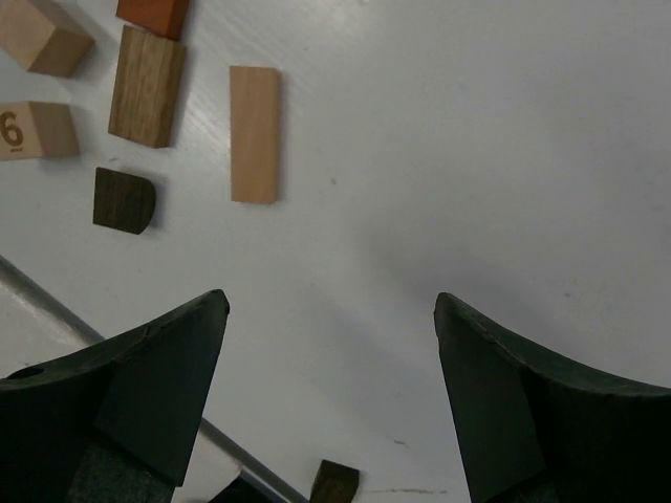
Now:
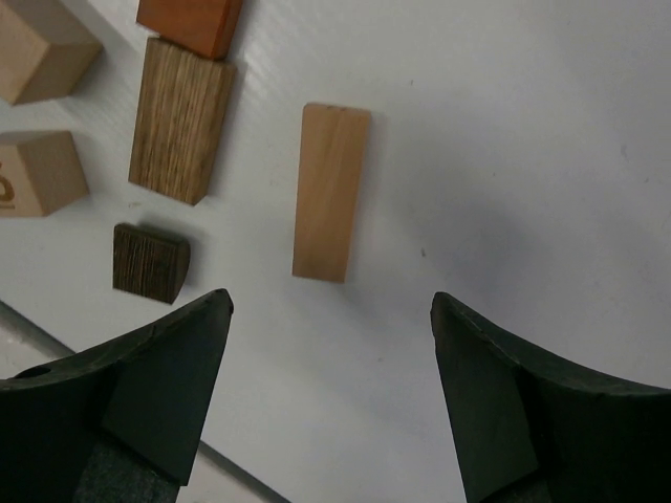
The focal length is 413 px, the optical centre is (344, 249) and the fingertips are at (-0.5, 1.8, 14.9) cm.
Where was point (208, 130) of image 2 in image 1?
[165, 88]
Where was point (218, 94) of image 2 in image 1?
[171, 61]
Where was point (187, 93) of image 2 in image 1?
[149, 61]
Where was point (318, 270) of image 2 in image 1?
[251, 195]
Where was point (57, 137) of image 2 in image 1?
[58, 106]
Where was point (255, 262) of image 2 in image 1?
[204, 194]
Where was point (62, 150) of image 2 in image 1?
[60, 115]
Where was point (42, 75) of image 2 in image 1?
[50, 51]
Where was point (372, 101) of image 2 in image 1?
[277, 62]
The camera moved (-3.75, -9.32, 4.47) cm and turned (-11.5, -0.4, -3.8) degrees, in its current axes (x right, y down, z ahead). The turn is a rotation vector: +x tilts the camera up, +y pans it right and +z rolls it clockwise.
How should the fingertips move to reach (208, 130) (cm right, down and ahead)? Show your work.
Same point in image 1: (165, 88)
Lens distortion: small
Without the rotation = (165, 88) rotated by (11.5, 0.4, 3.8) degrees = (164, -30)
Disparity in y = -30 - 130 = -160 px
Pixels from centre = -30 - 249 = -279 px
Depth = (focal length · move down - pixels from centre · move ahead) / disparity = (413 · (-9.32) - (-279) · 4.47) / (-160) = (-3849.16 - (-1247.13)) / (-160) = -2602.03 / (-160) = 16.3 cm
Right of the camera = (x - centre x) · depth / focal length = (208 - 344) · 16.3 / 413 = -5.4 cm
Down from the camera = (y - centre y) · depth / focal length = (130 - 249) · 16.3 / 413 = -4.7 cm
From the fingertips = (right, down, depth) - fingertips = (-5.4, -4.7, 16.3) - (-0.5, 1.8, 14.9) = (-4.9, -6.5, 1.4) cm
Is that point where the fingertips would close? no
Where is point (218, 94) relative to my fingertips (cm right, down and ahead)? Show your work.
Same point in image 1: (171, 61)
Lens distortion: small
Without the rotation = (171, 61) rotated by (11.5, 0.4, 3.8) degrees = (170, -63)
Disparity in y = -63 - 94 = -157 px
Pixels from centre = -63 - 249 = -312 px
Depth = (focal length · move down - pixels from centre · move ahead) / disparity = (413 · (-9.32) - (-312) · 4.47) / (-157) = (-3849.16 - (-1394.64)) / (-157) = -2454.52 / (-157) = 15.6 cm
Right of the camera = (x - centre x) · depth / focal length = (218 - 344) · 15.6 / 413 = -4.8 cm
Down from the camera = (y - centre y) · depth / focal length = (94 - 249) · 15.6 / 413 = -5.9 cm
From the fingertips = (right, down, depth) - fingertips = (-4.8, -5.9, 15.6) - (-0.5, 1.8, 14.9) = (-4.3, -7.7, 0.7) cm
Is that point where the fingertips would close? no
